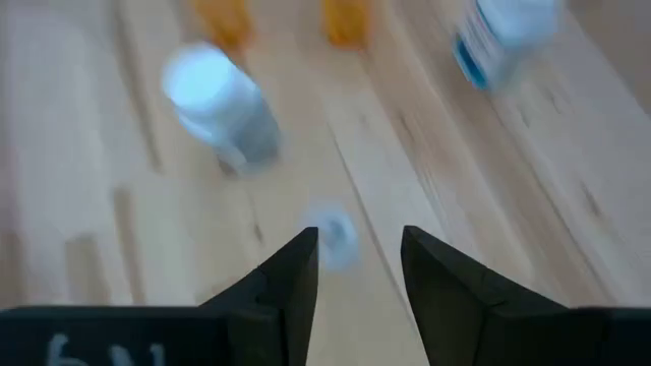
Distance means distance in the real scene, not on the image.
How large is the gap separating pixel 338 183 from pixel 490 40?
14.7 cm

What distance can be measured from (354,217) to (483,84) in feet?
0.464

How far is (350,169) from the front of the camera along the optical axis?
0.804 ft

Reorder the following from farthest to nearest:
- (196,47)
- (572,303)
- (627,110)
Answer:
(196,47) > (627,110) > (572,303)

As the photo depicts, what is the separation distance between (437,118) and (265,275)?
0.213m

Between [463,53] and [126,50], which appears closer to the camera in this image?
[463,53]

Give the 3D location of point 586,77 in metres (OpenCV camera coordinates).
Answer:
(0.192, -0.081, 0.244)

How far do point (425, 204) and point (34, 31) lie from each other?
0.398 meters

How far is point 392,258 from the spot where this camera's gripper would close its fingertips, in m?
0.124

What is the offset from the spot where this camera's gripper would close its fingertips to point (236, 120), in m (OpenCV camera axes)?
(-0.063, -0.057, 0.085)

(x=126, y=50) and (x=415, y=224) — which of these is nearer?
(x=415, y=224)

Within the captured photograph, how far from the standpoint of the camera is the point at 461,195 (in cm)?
23.1

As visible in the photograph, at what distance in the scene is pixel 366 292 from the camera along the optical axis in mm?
221

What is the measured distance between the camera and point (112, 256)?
24.7 cm

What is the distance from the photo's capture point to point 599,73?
0.799ft

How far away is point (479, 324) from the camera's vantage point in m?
0.061

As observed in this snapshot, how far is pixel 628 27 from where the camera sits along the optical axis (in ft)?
0.823

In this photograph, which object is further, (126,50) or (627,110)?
(126,50)

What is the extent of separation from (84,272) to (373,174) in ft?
0.745

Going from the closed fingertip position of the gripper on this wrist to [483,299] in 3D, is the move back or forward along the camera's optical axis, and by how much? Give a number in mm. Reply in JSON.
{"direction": "back", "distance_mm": 48}

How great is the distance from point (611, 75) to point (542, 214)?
0.397ft

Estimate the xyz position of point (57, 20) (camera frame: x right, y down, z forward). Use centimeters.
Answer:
(-26.1, -16.1, 31.9)

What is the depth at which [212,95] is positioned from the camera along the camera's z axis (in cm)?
17.8

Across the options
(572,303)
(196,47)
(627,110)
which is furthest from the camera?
(196,47)

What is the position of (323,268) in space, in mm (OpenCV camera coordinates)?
(-2, 56, 228)

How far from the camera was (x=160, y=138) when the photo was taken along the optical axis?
0.270 meters

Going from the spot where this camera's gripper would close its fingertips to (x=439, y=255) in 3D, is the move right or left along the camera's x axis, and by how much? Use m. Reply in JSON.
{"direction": "right", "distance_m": 0.017}
